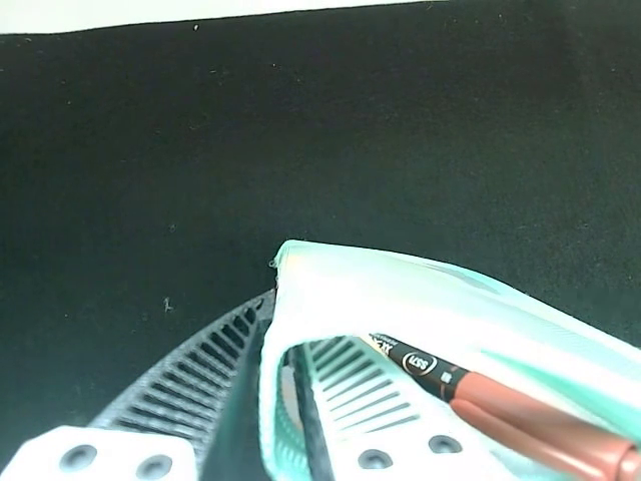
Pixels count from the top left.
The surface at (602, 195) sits 0.304m from the camera.
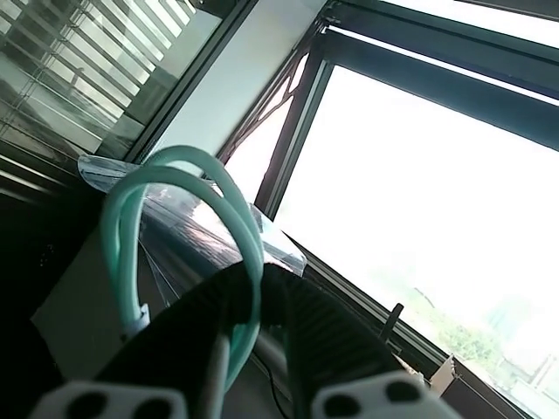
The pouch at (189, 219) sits 0.550m from the camera.
